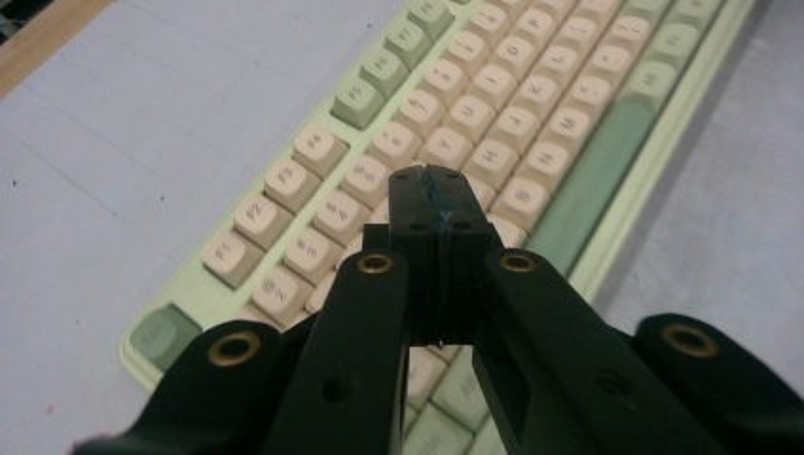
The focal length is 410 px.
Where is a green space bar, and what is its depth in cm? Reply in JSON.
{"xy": [577, 209], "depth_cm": 15.0}
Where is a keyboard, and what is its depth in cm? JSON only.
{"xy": [537, 93], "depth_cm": 17.2}
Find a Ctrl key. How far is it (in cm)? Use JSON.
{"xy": [164, 334], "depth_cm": 14.8}
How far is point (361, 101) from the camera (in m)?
0.177
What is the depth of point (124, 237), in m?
0.216
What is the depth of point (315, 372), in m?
0.055
